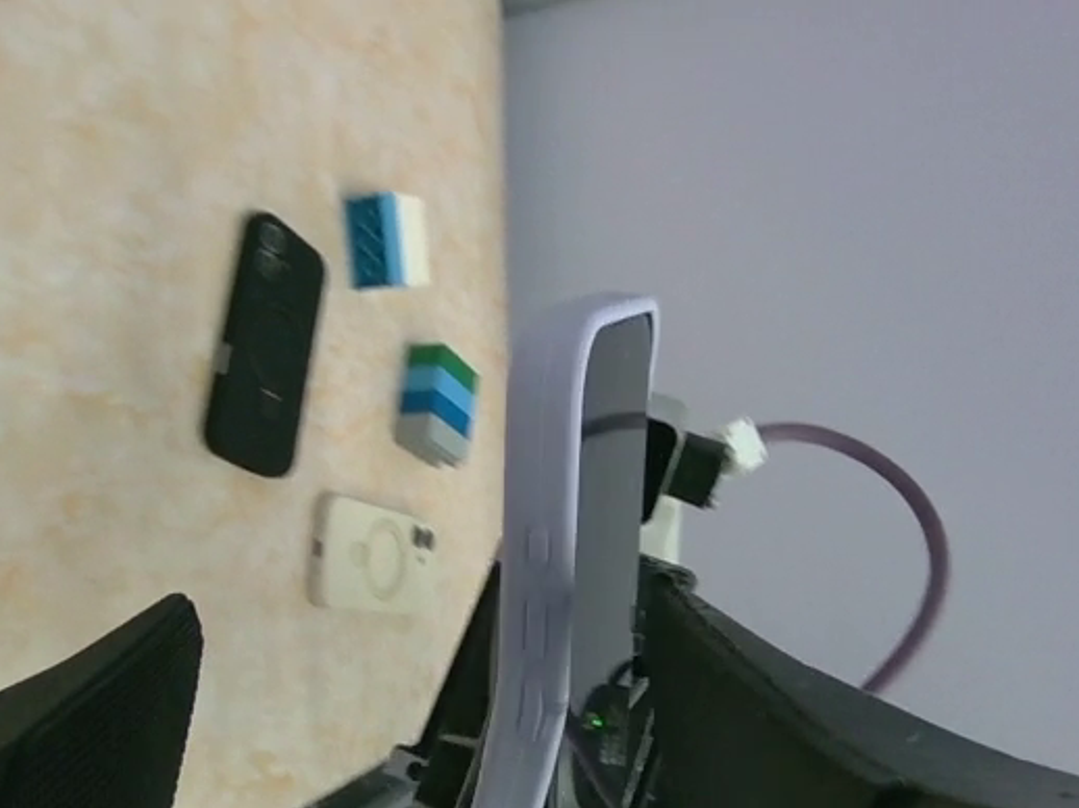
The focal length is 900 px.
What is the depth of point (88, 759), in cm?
9.6
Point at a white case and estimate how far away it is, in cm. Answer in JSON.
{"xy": [375, 552], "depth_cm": 64.5}
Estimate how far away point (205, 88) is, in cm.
50.5
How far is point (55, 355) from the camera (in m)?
0.42
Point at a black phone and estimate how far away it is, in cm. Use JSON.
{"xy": [265, 340], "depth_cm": 53.5}
